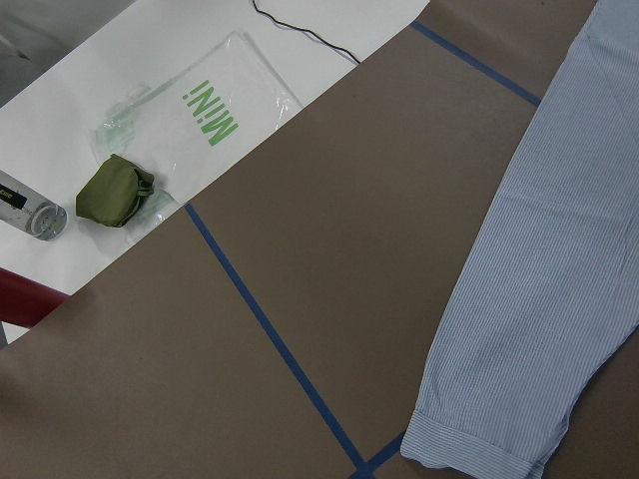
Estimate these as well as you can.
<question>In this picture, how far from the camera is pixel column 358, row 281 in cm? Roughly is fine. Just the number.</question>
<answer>51</answer>
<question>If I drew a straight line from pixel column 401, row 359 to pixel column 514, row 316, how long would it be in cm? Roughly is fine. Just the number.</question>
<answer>12</answer>
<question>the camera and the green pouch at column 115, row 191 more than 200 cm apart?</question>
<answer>no</answer>
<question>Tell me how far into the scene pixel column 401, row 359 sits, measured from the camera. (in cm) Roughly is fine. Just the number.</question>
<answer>46</answer>
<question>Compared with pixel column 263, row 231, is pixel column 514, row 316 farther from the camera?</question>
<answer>no</answer>
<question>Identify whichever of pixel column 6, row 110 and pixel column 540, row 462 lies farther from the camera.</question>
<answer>pixel column 6, row 110</answer>
